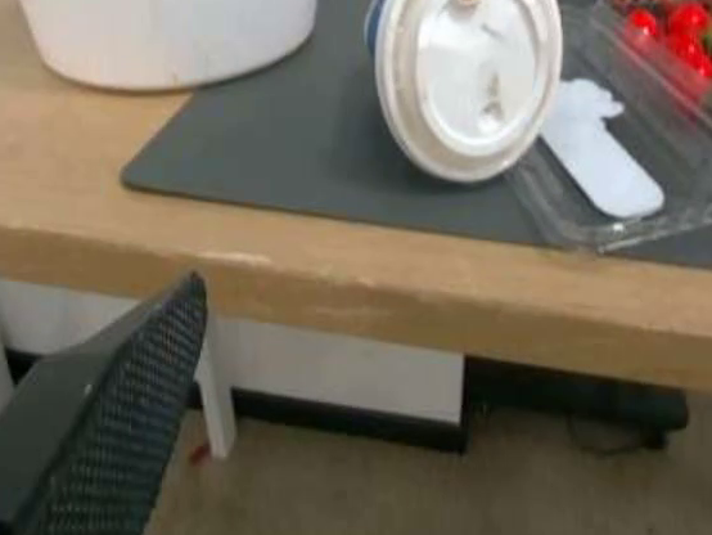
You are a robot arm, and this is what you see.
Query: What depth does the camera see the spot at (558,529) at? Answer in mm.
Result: Maybe 1042 millimetres.
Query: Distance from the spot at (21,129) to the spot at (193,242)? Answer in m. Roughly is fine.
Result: About 0.15 metres apart.
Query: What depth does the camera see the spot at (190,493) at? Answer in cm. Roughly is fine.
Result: Its depth is about 112 centimetres.
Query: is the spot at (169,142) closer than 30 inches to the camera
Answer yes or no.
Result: Yes.
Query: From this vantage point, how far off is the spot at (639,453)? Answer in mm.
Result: 1142 millimetres from the camera.
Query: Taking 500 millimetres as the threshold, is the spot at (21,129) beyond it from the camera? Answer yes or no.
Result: No.
